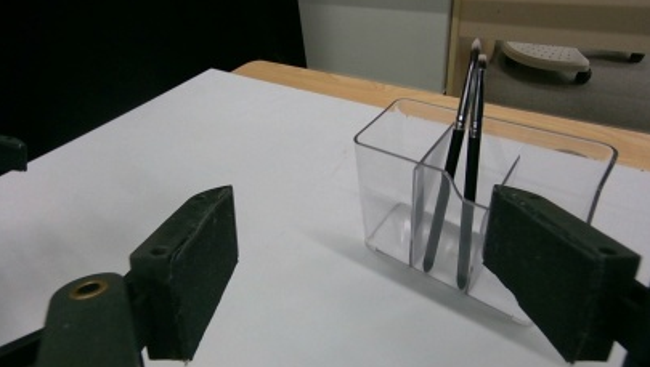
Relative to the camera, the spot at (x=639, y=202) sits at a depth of 27.1 centimetres.
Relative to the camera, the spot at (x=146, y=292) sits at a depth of 6.3 centimetres.
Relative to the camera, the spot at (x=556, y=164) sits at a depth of 19.9 centimetres.
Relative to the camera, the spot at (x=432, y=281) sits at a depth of 24.6 centimetres.
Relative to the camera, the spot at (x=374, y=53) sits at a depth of 156.3 centimetres.
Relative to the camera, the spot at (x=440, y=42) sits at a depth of 136.0 centimetres.
